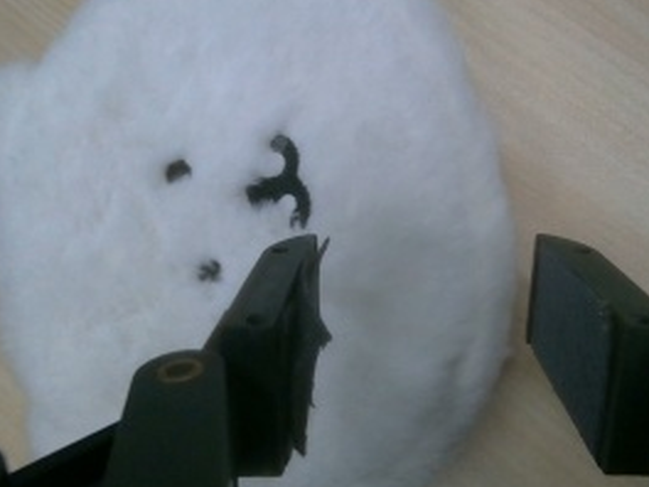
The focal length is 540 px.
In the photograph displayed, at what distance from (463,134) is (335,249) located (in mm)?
44

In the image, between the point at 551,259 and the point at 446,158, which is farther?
the point at 446,158

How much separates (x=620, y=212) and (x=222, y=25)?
0.386 feet

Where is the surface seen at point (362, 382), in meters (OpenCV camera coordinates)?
(0.010, 0.035, 0.133)

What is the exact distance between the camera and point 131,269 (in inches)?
6.31

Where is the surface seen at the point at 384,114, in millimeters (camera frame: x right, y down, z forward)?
(16, -33, 136)

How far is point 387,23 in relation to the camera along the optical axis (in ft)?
0.45

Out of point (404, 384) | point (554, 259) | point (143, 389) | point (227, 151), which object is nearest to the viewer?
point (143, 389)

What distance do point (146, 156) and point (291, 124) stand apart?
0.05m

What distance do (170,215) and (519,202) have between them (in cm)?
9.7

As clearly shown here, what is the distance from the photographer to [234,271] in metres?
0.14

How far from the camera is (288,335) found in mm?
79

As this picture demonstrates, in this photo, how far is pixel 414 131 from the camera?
13.3 cm

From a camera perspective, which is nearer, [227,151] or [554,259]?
[554,259]

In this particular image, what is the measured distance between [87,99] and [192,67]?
1.45 inches

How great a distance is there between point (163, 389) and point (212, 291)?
0.266ft

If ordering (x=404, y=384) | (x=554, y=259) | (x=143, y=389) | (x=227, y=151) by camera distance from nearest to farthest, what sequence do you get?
(x=143, y=389) → (x=554, y=259) → (x=404, y=384) → (x=227, y=151)

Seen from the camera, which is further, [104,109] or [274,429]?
[104,109]

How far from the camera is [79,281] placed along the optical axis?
0.17 metres

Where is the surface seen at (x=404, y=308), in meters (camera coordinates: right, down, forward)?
(0.020, 0.016, 0.131)

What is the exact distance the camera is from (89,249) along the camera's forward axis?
165 mm

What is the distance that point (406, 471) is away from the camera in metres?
0.13

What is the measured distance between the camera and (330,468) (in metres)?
0.13
